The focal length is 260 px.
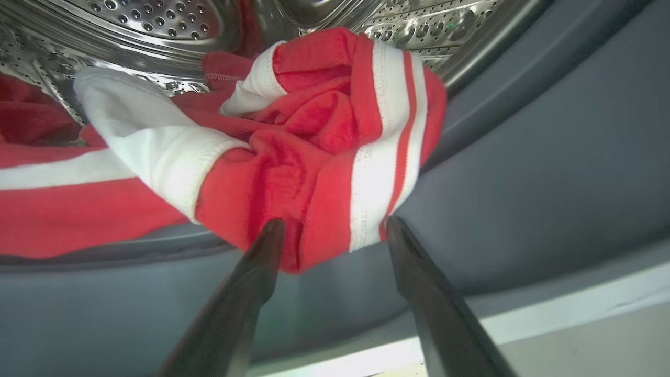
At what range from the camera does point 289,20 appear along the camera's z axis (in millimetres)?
297

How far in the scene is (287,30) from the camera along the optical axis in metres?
0.302

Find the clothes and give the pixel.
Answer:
(313,147)

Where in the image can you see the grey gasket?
(524, 157)
